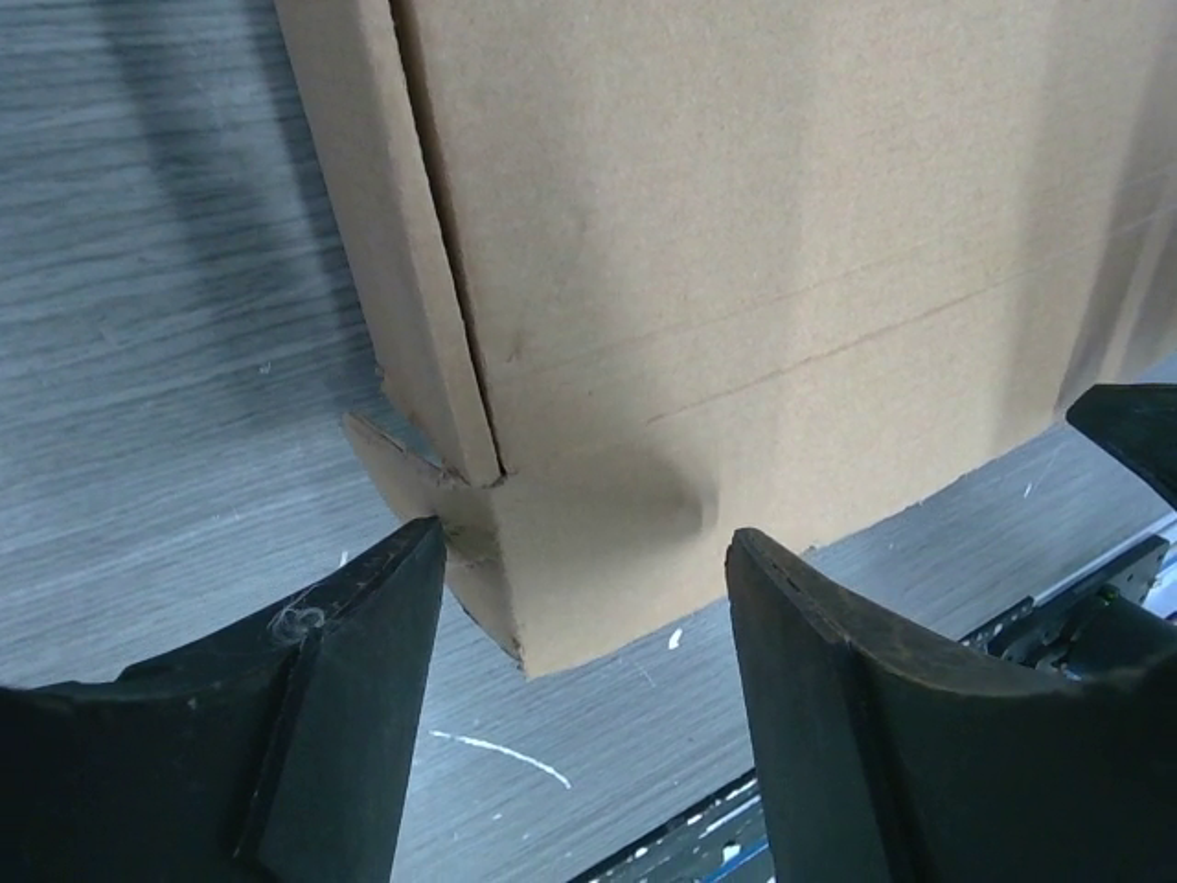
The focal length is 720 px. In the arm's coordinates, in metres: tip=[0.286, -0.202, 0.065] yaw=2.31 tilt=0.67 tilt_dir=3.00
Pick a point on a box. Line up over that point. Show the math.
Box: at (708, 271)
Where the gripper would land: (578, 526)
Error right in the image ≈ 0.019 m
Error up in the image ≈ 0.054 m
Image right, in the arm's axes = (cos(yaw), sin(yaw)) = (cos(2.31), sin(2.31)) = (-0.674, 0.739)
Image up, in the arm's axes = (-sin(yaw), cos(yaw)) = (-0.739, -0.674)
Move = error right × image right + error up × image up = 0.019 × (-0.674, 0.739) + 0.054 × (-0.739, -0.674) = (-0.053, -0.022) m
New position = tip + move = (0.286, -0.202) + (-0.053, -0.022) = (0.233, -0.224) m
Length of the move = √((-0.053)² + (-0.022)²) = 0.057 m
Lined up to begin with (within 0.02 m)? 0.057 ≥ 0.02, so no
